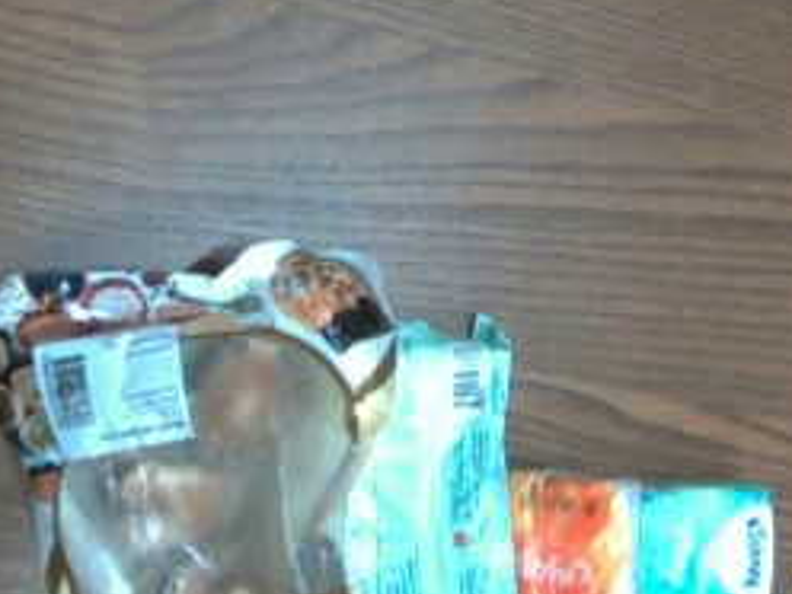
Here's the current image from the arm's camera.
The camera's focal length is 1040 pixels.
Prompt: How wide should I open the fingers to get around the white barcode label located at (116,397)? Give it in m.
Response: 0.048 m

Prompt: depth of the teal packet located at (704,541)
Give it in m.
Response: 0.400 m

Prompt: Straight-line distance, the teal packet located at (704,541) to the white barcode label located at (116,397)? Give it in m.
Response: 0.235 m

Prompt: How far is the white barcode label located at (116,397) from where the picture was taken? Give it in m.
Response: 0.337 m

